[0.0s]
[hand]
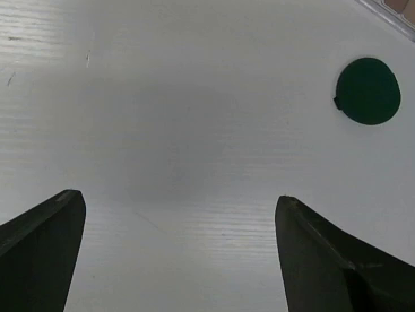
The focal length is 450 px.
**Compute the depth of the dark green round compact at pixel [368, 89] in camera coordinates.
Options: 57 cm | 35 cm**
35 cm

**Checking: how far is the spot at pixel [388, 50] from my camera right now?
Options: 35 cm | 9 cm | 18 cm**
35 cm

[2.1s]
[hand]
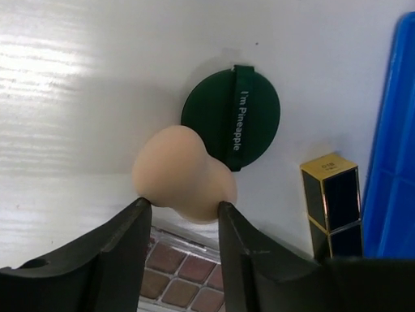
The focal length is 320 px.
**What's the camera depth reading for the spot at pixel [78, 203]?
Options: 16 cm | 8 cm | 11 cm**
16 cm

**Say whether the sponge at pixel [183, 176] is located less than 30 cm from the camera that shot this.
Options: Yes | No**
Yes

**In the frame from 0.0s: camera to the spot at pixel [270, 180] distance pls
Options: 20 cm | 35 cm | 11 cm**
35 cm

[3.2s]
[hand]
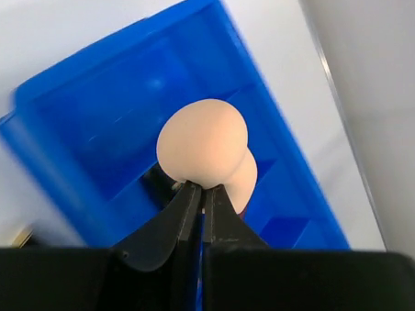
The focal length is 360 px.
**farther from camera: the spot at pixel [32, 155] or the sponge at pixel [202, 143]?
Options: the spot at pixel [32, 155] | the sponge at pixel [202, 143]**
the spot at pixel [32, 155]

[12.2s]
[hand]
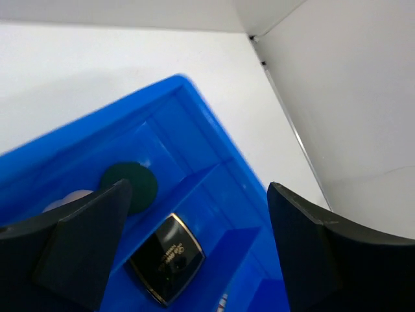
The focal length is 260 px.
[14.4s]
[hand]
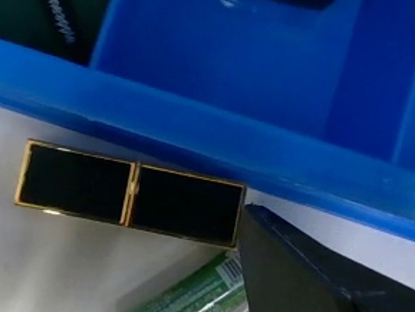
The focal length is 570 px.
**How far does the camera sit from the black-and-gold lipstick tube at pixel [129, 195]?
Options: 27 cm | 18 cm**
18 cm

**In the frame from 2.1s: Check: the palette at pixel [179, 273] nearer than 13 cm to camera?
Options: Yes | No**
No

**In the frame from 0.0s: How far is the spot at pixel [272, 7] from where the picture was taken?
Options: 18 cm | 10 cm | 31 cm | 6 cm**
31 cm

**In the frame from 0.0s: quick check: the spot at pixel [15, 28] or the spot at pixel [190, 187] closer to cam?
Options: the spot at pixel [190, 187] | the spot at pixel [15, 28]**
the spot at pixel [15, 28]

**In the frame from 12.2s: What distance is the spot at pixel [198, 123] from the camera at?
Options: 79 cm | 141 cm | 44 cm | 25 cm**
25 cm

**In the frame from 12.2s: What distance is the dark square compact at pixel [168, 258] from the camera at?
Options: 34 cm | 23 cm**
23 cm

